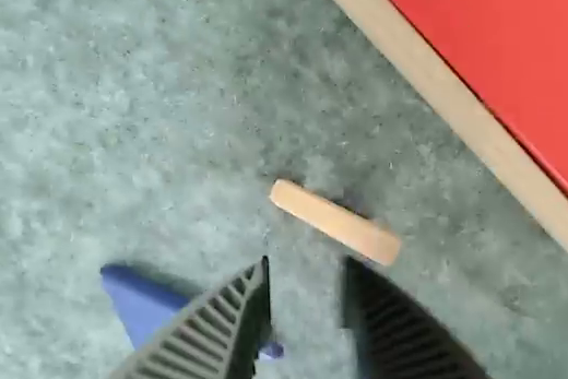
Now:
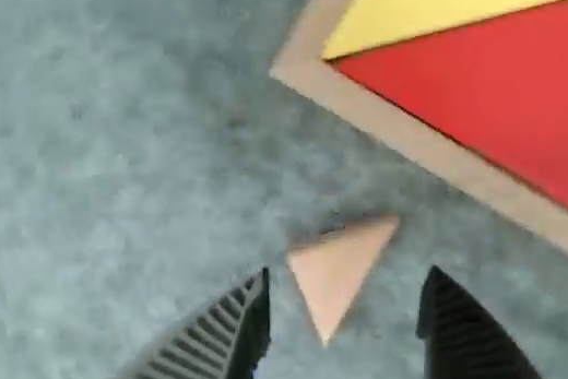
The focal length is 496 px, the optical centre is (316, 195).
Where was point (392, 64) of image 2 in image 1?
[438, 4]
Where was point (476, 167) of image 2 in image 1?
[486, 124]
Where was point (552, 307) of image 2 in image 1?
[515, 278]
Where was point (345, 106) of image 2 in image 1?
[384, 33]
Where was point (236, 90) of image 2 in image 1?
out of view
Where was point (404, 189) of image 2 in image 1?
[414, 131]
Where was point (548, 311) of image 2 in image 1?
[511, 281]
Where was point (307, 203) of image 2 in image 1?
[320, 121]
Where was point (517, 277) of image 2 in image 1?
[491, 241]
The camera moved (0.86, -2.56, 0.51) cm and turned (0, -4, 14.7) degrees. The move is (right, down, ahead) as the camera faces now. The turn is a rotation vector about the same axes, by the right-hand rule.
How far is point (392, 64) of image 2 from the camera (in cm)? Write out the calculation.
Same point in image 1: (438, 4)
Lens distortion: small
With the camera's turn undone = (438, 4) rotated by (0, 4, -14.7) degrees = (421, -29)
Shift in y = -29 − 64 = -93 px
Pixels from centre = -29 − 195 = -224 px
Depth = (focal length × move down − pixels from centre × move ahead) ÷ shift = (496 × (-2.56) − (-224) × 0.51) ÷ (-93) = (-1269.76 − (-114.24)) ÷ (-93) = -1155.52 ÷ (-93) = 12.4 cm
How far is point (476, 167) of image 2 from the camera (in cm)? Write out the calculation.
Same point in image 1: (486, 124)
Lens distortion: small
With the camera's turn undone = (486, 124) rotated by (0, 4, -14.7) degrees = (501, 76)
Shift in y = 76 − 167 = -91 px
Pixels from centre = 76 − 195 = -119 px
Depth = (focal length × move down − pixels from centre × move ahead) ÷ shift = (496 × (-2.56) − (-119) × 0.51) ÷ (-91) = (-1269.76 − (-60.69)) ÷ (-91) = -1209.07 ÷ (-91) = 13.3 cm
